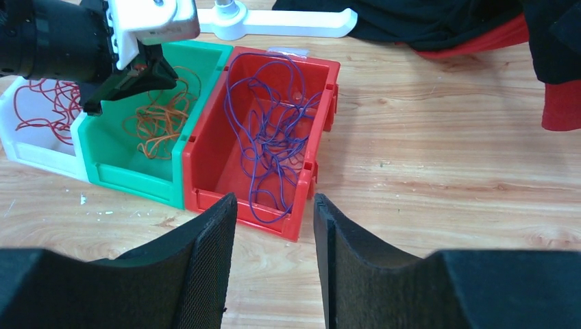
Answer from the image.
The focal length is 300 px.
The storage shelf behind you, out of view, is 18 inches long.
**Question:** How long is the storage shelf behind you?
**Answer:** The storage shelf is 18 inches long.

**Question:** How far does the red bin at 238,179 lie from the point of view of this shot, in cm?
**Answer:** Roughly 33.7cm

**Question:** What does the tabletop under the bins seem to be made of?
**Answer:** It seems to be made of wood.

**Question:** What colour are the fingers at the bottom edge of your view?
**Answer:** black

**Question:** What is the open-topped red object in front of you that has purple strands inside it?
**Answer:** a bin

**Question:** From the camera's point of view, is the green bin at 116,175 or point 272,44 farther away?
**Answer:** Point 272,44

